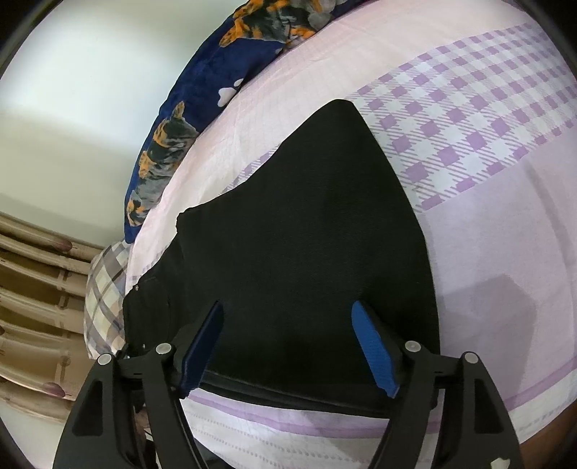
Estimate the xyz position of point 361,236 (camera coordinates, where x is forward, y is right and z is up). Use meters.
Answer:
(0.115, 0.040, 0.004)

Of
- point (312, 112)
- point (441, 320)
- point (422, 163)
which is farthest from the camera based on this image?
point (312, 112)

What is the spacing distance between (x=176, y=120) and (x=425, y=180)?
1.477 ft

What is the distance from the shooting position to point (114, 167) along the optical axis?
556mm

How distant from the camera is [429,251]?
0.105 metres

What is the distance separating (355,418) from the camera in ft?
0.331

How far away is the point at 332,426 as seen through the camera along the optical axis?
0.108 metres

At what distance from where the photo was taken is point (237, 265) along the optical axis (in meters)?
0.188

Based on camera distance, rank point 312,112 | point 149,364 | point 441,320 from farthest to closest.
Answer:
point 312,112 > point 441,320 > point 149,364

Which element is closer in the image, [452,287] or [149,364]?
[149,364]

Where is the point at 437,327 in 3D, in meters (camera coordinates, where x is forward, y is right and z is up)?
(0.086, 0.074, -0.041)

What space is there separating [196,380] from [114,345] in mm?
787

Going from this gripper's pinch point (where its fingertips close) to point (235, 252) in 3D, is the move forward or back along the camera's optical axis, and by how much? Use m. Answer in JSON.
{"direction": "forward", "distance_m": 0.066}

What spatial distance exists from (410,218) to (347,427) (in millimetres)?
132

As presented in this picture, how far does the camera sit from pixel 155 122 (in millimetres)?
393

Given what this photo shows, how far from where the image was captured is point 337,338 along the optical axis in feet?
0.374

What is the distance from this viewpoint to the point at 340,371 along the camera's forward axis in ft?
0.350

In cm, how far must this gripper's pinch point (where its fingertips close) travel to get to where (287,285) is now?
1.8

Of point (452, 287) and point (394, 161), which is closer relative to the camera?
point (452, 287)

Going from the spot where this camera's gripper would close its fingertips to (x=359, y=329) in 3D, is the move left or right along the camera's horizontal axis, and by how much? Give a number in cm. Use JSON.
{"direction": "right", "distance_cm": 3.3}

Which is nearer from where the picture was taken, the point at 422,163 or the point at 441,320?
the point at 441,320

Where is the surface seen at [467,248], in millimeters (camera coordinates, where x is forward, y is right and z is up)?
(89, 95, -2)

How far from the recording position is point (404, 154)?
12.6 centimetres

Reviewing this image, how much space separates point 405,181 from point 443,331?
91mm

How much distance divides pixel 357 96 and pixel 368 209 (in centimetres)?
12.8

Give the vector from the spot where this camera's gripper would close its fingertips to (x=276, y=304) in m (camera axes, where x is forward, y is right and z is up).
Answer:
(0.018, -0.008, -0.004)

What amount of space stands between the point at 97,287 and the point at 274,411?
893mm
